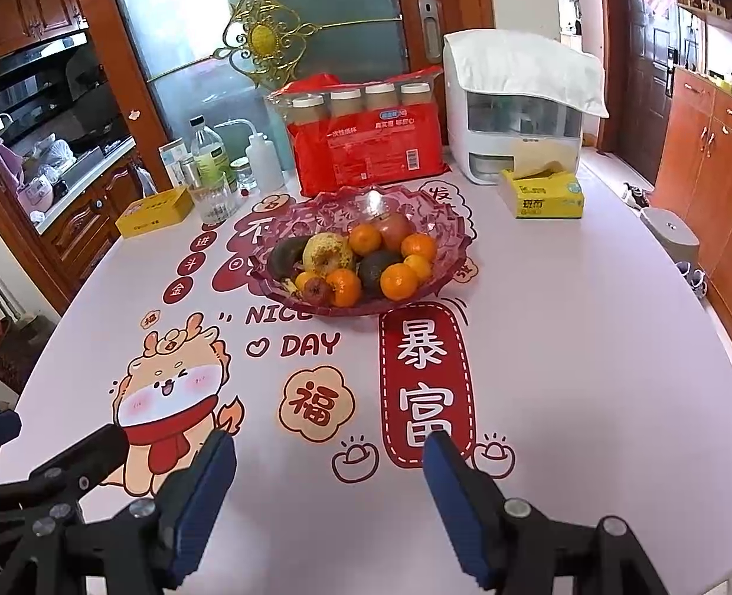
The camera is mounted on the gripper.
### What's the depth to point <242, 148> (inches)?
The distance between the camera and point <242, 148> comes out to 29.2 inches.

### Which one is closer to the lens, point <501, 368> or point <55, 123>, in this image?
Comparing point <501, 368> with point <55, 123>, the nearer to the camera is point <501, 368>.

### What is the distance between the camera and point <411, 272> (inches)?
Judging by eye, point <411, 272> is 15.3 inches from the camera.

### What distance separates point <242, 148> from point <154, 335> (inches)?
Point <242, 148> and point <154, 335> sit about 19.2 inches from each other.

### How far does point <356, 562> lie from the point of view of this shot (inches)?
Point <356, 562> appears at a camera distance of 9.5 inches.

### What is the distance between the camera and point <154, 335> (inches)?
Along the camera's viewing axis, point <154, 335> is 18.2 inches out.

### what is distance of point <329, 260> to the camera
Report lengths in inches.
In camera coordinates, point <329, 260> has a depth of 17.3 inches.

